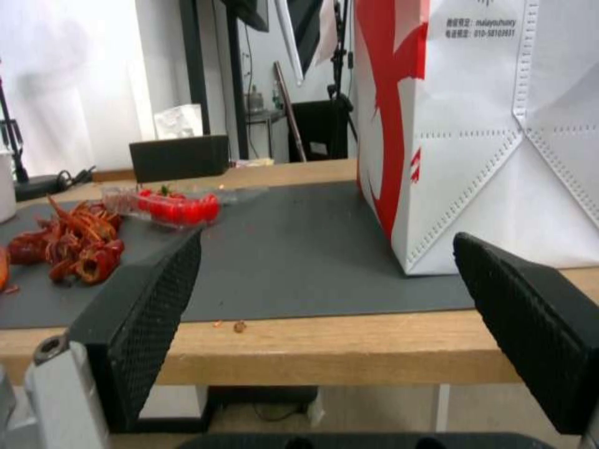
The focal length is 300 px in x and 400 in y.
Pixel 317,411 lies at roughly 1.105 metres from the camera.
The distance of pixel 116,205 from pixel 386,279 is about 0.415 metres.
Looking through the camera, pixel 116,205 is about 0.461 metres away.
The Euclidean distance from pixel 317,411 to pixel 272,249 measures 0.920 metres.
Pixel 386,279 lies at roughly 0.262 metres from the camera.
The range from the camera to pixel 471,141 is 0.235 metres.
